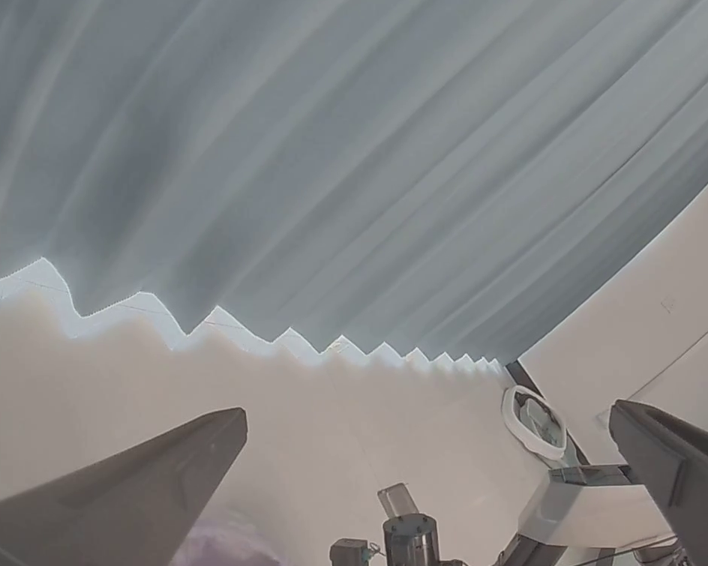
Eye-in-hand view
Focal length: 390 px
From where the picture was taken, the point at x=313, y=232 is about 83 centimetres away.
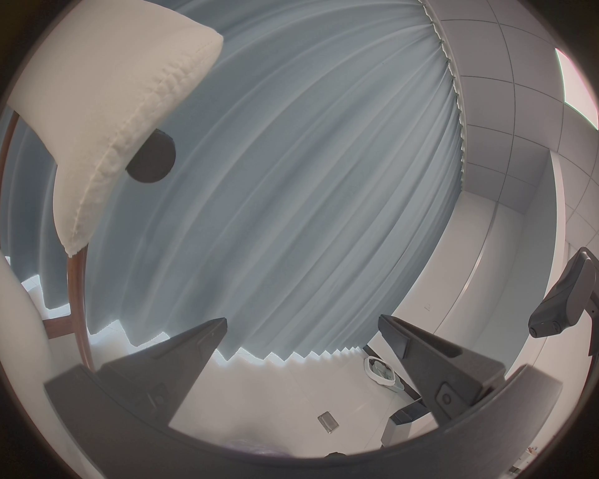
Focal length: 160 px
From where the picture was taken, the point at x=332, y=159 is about 47 centimetres away.
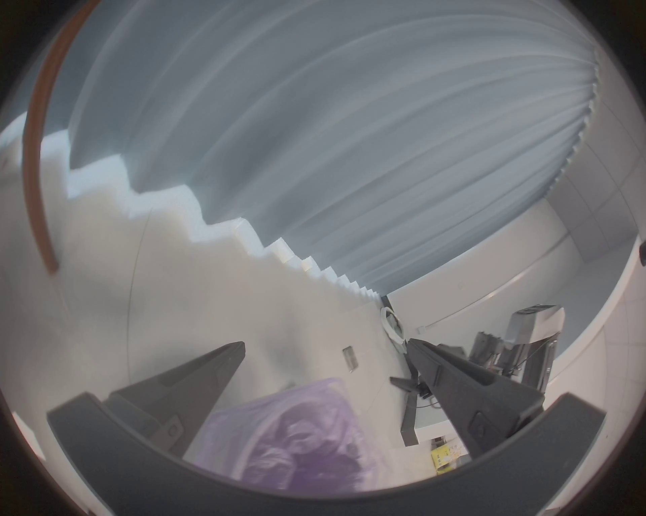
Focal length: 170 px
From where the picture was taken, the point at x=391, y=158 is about 43 centimetres away.
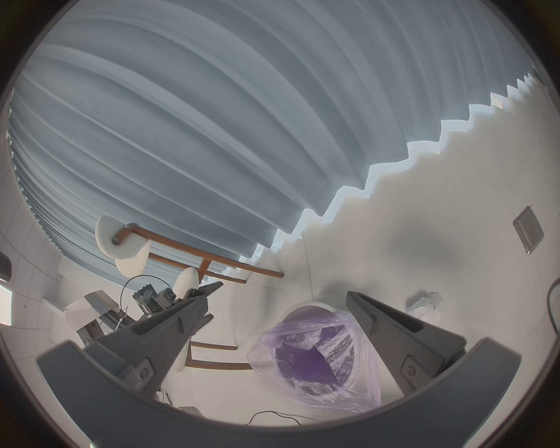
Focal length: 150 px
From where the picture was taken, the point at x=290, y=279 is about 71 centimetres away.
